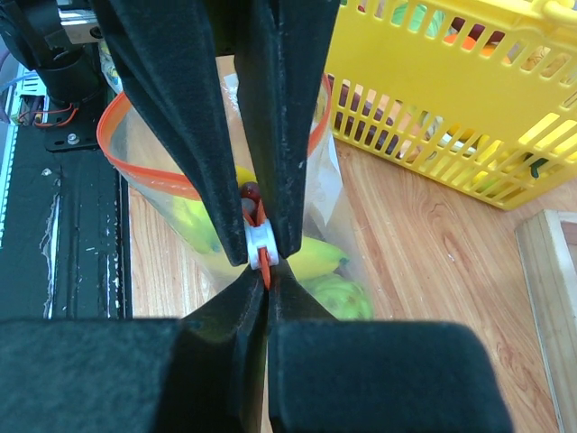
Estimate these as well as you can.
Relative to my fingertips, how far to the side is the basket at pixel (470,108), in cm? Maybe 18.1 cm right.
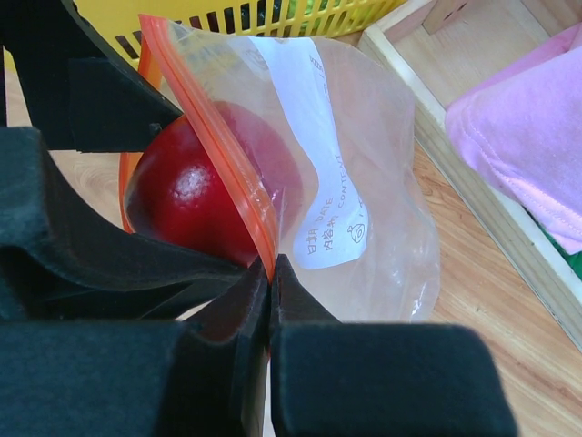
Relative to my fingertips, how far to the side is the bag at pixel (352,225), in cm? Maybe 3.7 cm right.
